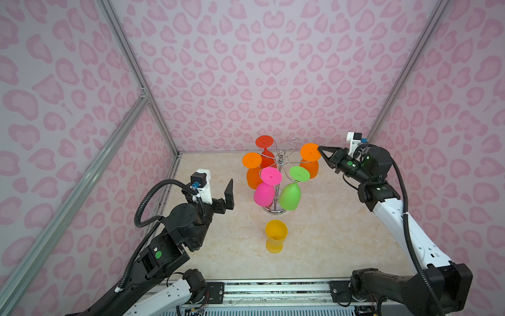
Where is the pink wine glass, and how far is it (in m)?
(271, 177), 0.689 m
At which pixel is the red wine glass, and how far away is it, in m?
(265, 142), 0.815 m
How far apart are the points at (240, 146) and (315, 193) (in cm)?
53.0
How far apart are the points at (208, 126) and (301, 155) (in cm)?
63.7
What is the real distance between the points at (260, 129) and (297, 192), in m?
0.527
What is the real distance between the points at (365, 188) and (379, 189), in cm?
3.6
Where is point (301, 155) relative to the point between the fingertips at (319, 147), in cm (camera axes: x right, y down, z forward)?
-6.6, 2.8, -0.7
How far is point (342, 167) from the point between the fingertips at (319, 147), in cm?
11.4
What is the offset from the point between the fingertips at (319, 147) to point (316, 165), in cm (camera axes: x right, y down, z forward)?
1.8, 6.3, 9.9
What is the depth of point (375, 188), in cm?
55.7
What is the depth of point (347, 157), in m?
0.644
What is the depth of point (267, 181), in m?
0.673
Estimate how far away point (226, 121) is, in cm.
109.8
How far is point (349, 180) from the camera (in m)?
0.640
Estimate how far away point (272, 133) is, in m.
1.162
